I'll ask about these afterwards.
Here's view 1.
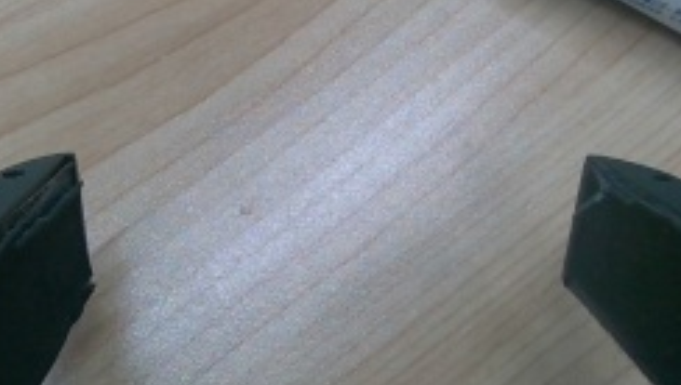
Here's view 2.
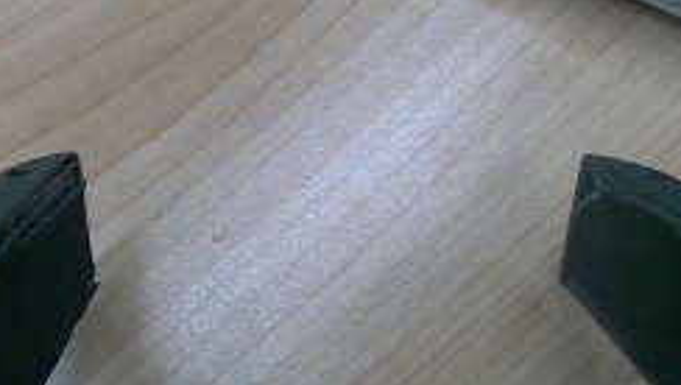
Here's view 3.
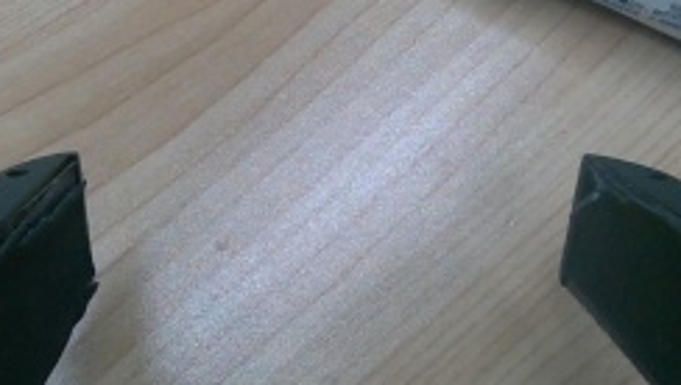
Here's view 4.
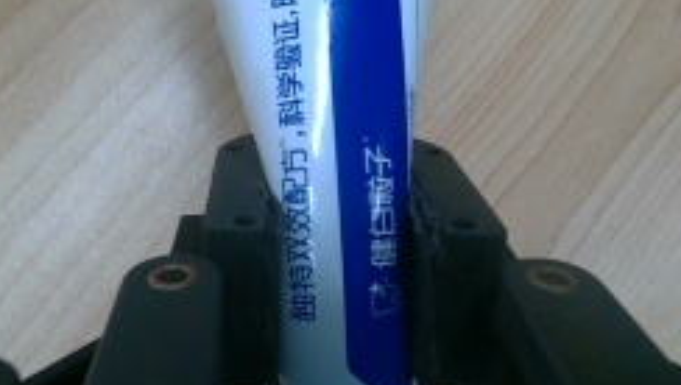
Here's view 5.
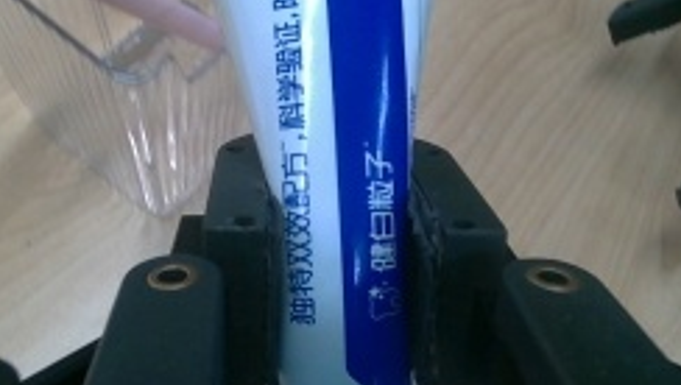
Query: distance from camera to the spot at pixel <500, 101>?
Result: Looks like 313 millimetres.
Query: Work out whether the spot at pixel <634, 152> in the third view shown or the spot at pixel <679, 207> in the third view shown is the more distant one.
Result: The spot at pixel <634, 152> in the third view shown is the more distant one.
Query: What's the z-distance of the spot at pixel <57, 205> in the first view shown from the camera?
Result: 82 millimetres from the camera.
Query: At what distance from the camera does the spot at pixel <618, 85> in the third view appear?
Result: 139 millimetres or so.
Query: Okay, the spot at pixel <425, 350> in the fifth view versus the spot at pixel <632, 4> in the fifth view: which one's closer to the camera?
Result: The spot at pixel <425, 350> in the fifth view, by the look of it.
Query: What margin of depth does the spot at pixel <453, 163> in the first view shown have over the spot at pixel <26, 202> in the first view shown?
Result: I'd say 52 millimetres.
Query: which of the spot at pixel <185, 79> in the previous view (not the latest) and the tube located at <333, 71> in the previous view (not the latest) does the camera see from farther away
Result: the spot at pixel <185, 79> in the previous view (not the latest)
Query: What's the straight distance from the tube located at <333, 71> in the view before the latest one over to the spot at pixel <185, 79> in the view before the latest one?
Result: Around 75 millimetres, point to point.
